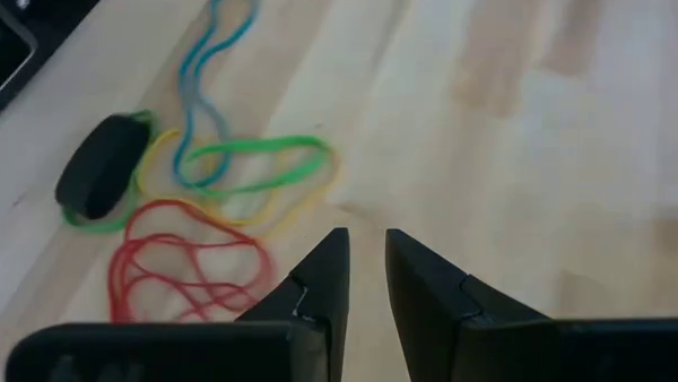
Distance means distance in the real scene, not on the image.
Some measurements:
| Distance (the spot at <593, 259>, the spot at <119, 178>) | 251 mm |
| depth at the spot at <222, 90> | 219 mm |
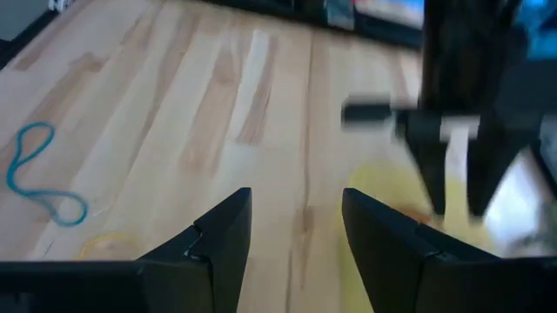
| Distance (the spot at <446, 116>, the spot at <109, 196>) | 302 mm |
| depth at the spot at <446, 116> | 204 mm |
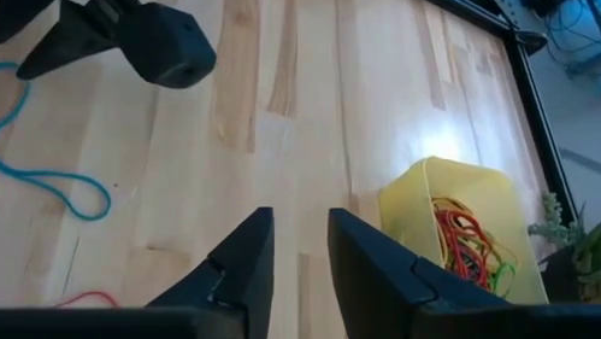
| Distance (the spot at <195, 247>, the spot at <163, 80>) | 127 mm |
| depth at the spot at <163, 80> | 219 mm |
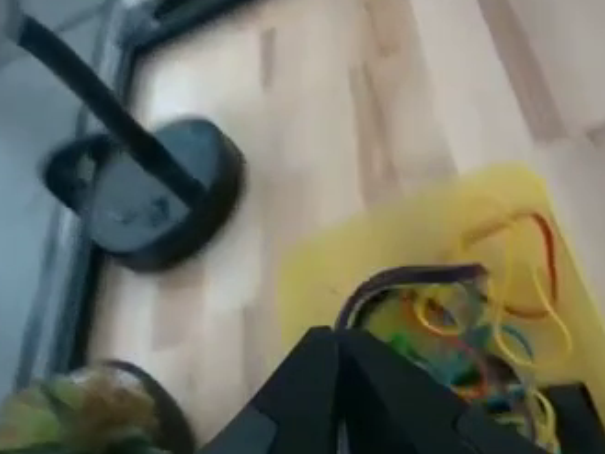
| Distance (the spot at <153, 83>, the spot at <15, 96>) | 2633 mm |
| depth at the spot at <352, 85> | 440 mm |
